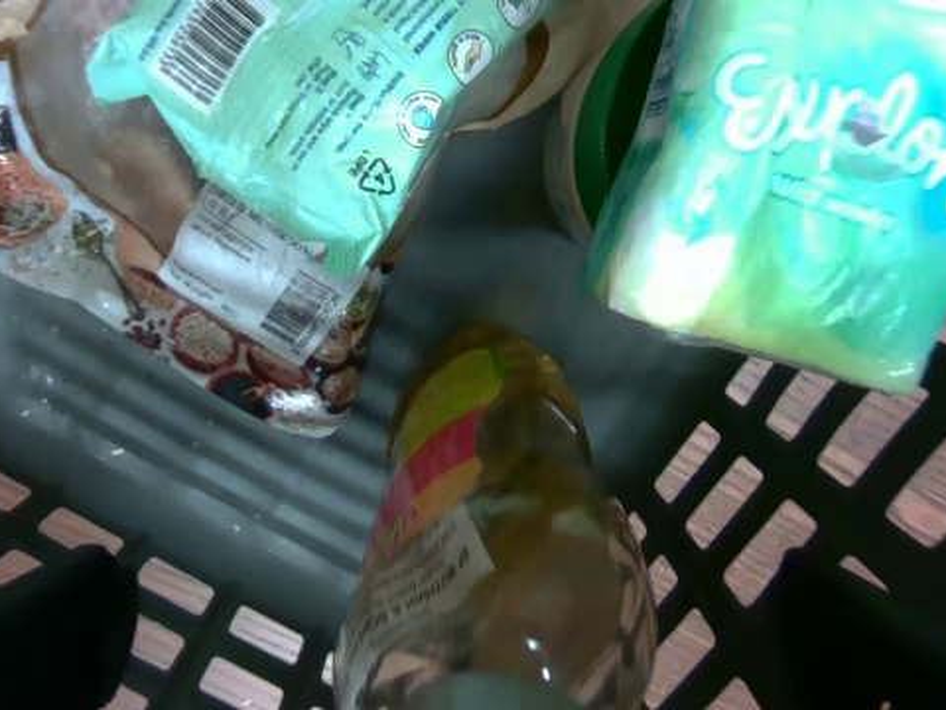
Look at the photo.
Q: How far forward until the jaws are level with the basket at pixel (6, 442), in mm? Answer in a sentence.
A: For the fingertips to be even with the basket at pixel (6, 442), the arm must advance 120 millimeters.
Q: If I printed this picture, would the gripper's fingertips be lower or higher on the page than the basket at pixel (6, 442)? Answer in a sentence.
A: The gripper's fingertips are lower in the picture.
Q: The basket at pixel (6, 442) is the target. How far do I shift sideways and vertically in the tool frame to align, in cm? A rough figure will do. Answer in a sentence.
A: The sideways and vertical offset from the gripper's axis to the basket at pixel (6, 442) is 15 centimeters to the left and 6 centimeters down.
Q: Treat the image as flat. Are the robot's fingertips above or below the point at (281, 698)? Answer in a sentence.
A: The robot's fingertips appear above the point at (281, 698) in the image.
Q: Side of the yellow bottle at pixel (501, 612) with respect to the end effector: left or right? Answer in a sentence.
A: With respect to the fingers, the yellow bottle at pixel (501, 612) is located on the right.
